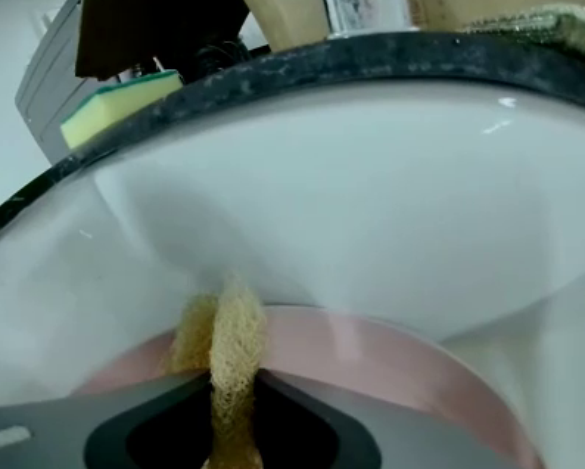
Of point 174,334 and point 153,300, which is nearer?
point 174,334

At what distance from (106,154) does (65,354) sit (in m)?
0.15

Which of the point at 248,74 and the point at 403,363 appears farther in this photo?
the point at 403,363

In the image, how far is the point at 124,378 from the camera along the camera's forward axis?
90 mm

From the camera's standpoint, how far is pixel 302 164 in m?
0.10

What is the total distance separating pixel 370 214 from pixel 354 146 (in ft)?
0.10

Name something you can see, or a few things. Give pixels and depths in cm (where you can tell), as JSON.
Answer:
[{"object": "pink plate", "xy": [413, 362], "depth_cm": 11.1}, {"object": "yellow mesh sponge", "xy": [227, 379]}]

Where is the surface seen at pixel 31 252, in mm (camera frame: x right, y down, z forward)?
(-183, 7, 91)

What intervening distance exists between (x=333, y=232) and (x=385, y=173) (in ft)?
0.12

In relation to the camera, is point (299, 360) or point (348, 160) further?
point (299, 360)

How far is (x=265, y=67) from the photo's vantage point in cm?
7.2

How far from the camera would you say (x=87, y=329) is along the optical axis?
0.10m

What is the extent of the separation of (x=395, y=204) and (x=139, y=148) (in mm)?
146

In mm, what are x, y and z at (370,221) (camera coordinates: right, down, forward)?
(36, -6, 104)

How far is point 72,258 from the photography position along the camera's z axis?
11.5 centimetres

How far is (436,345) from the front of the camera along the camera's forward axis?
110mm

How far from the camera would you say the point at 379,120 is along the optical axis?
3.19 inches

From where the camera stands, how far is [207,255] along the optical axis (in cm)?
14.4
